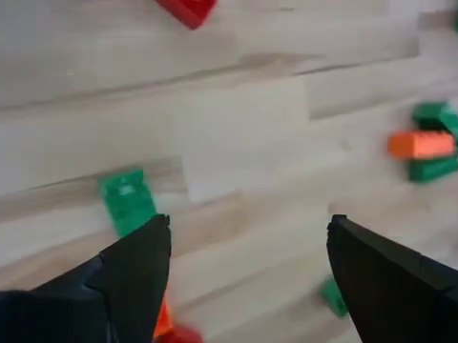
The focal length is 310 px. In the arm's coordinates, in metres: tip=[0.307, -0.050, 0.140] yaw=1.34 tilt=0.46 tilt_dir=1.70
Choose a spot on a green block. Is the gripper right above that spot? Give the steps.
Green block: pixel (125, 191)
Going straight down, the gripper lands at: (155, 166)
Error right in the image: about -0.026 m
Error up in the image: about -0.013 m
Image right, in the arm's axes = (cos(yaw), sin(yaw)) = (cos(1.34), sin(1.34)) = (0.229, 0.973)
Image up, in the arm's axes = (-sin(yaw), cos(yaw)) = (-0.973, 0.229)
Move = error right * image right + error up * image up = -0.026 * (0.229, 0.973) + (-0.013) * (-0.973, 0.229) = (0.007, -0.028) m
Target = tip + move = (0.307, -0.050) + (0.007, -0.028) = (0.314, -0.078) m
Length of the move = sqrt(0.007^2 + (-0.028)^2) = 0.029 m
Lined up (within 0.02 m)? 0.029 >= 0.02, so no
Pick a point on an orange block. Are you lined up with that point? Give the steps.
Orange block: pixel (413, 144)
Going straight down, the gripper lands at: (155, 166)
Error right in the image: about 0.256 m
Error up in the image: about 0.009 m
Image right, in the arm's axes = (cos(yaw), sin(yaw)) = (cos(1.34), sin(1.34)) = (0.229, 0.973)
Image up, in the arm's axes = (-sin(yaw), cos(yaw)) = (-0.973, 0.229)
Move = error right * image right + error up * image up = 0.256 * (0.229, 0.973) + 0.009 * (-0.973, 0.229) = (0.050, 0.251) m
Target = tip + move = (0.307, -0.050) + (0.050, 0.251) = (0.357, 0.201) m
Length of the move = sqrt(0.050^2 + 0.251^2) = 0.256 m
Lined up (within 0.02 m)? 0.256 >= 0.02, so no
